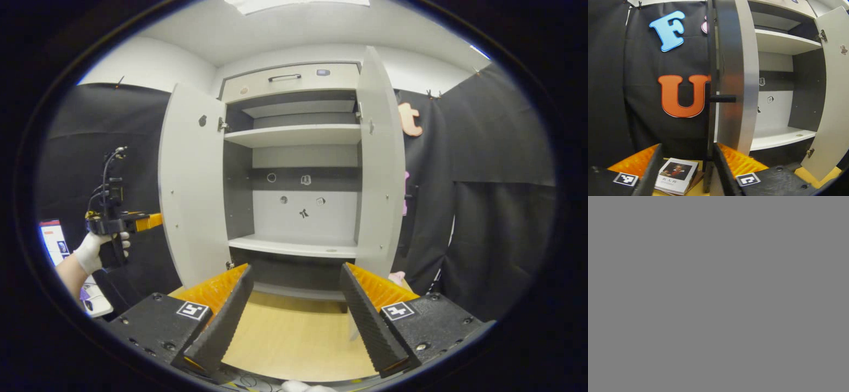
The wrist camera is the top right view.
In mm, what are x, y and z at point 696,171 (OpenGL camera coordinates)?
(-91, -445, -581)

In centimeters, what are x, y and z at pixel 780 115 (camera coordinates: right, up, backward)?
(36.1, -11.8, -69.0)

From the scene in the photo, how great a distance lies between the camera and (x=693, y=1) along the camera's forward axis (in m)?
0.680

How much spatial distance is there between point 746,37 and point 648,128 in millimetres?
832

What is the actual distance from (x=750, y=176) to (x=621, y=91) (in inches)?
32.34

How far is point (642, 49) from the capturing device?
0.663 meters

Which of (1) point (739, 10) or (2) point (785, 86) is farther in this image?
(2) point (785, 86)

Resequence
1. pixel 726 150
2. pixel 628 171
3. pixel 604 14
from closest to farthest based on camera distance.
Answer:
pixel 628 171
pixel 726 150
pixel 604 14

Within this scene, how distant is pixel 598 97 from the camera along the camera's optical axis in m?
0.457

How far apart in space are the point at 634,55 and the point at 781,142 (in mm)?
954

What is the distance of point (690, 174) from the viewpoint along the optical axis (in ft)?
1.672

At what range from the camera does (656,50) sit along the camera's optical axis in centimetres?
69.0

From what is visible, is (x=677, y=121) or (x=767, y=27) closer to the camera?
(x=767, y=27)

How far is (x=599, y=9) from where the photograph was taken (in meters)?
0.315

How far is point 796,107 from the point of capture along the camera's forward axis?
2.097ft

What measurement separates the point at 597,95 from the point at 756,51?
72.7 cm

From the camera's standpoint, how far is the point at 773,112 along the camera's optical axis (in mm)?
680

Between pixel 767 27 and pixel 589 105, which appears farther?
pixel 767 27

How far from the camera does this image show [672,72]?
729mm

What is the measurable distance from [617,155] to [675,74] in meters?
0.716

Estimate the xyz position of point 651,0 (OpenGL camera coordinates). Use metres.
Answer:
(-0.534, 0.987, -0.717)

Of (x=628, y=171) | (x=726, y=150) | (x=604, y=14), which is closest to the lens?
(x=628, y=171)

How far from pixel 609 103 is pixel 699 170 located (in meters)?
0.669
